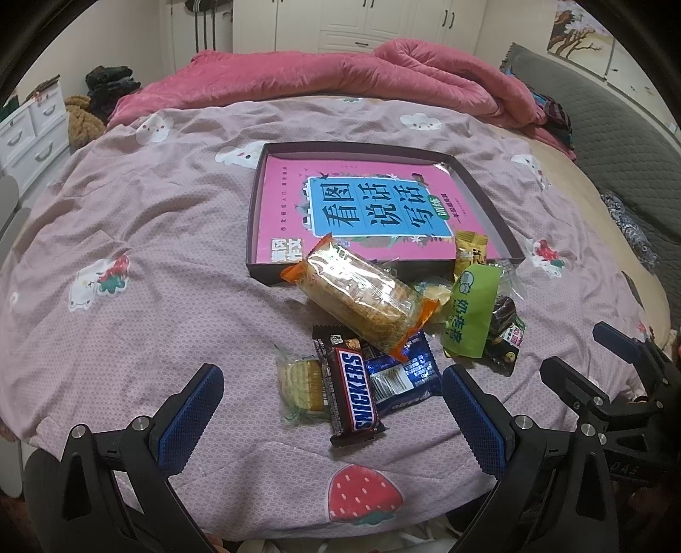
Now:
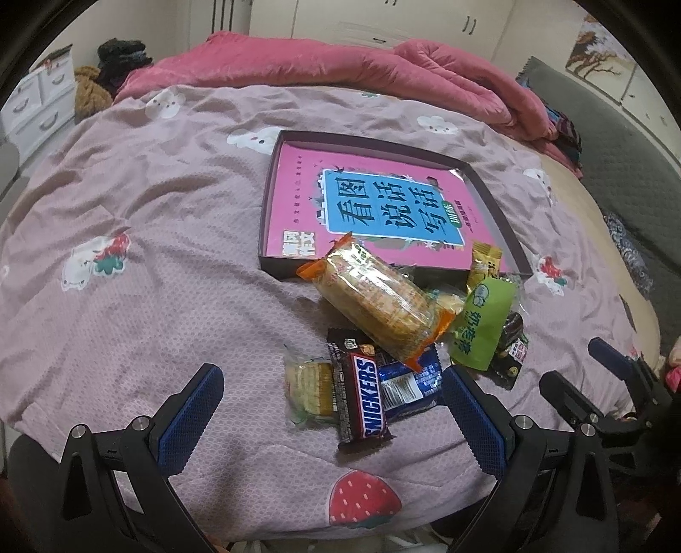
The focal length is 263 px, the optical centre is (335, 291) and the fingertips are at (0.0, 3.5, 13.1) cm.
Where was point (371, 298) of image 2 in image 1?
[350, 293]
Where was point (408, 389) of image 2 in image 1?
[398, 380]
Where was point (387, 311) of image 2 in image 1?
[367, 304]
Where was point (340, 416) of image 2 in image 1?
[330, 410]
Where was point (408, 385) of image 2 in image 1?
[398, 376]
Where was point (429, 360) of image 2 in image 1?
[418, 351]
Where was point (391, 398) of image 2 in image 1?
[381, 390]
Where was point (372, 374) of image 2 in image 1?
[359, 367]
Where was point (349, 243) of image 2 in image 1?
[327, 244]
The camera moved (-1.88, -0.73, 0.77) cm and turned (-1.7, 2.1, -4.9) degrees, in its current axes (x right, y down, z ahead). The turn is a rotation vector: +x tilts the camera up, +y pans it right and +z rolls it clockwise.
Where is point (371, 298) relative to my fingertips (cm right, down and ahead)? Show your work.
Match in image 1: (350, 293)
Lens distortion: small
Without the rotation = (350, 293) rotated by (1.7, -2.1, 4.9) degrees = (340, 286)
Disparity in x = 340 − 371 = -31 px
Pixels from centre = 340 − 335 = 5 px
Depth = (focal length × move right − pixels from centre × move ahead) ÷ disparity = (263 × (-1.88) − 5 × 0.77) ÷ (-31) = (-494.44 − 3.85) ÷ (-31) = -498.29 ÷ (-31) = 16.1 cm
Right of the camera = (x − centre x) × depth ÷ focal length = (371 − 335) × 16.1 ÷ 263 = 2.2 cm
Down from the camera = (y − centre y) × depth ÷ focal length = (298 − 291) × 16.1 ÷ 263 = 0.4 cm
Offset = (right, down, depth) − fingertips = (2.2, 0.4, 16.1) − (0.0, 3.5, 13.1) = (2.2, -3.1, 3.0) cm
If I closed now, would that point be between the fingertips? no
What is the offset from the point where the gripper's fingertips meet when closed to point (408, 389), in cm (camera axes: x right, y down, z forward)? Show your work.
Match in image 1: (398, 380)
Lens distortion: too large to triangulate
Depth ≈ 17.4 cm
Right of the camera ≈ 5.2 cm
Down from the camera ≈ 7.0 cm
Offset = (right, down, depth) − fingertips = (5.2, 7.0, 17.4) − (0.0, 3.5, 13.1) = (5.2, 3.5, 4.3) cm
If I closed now, would that point be between the fingertips? no
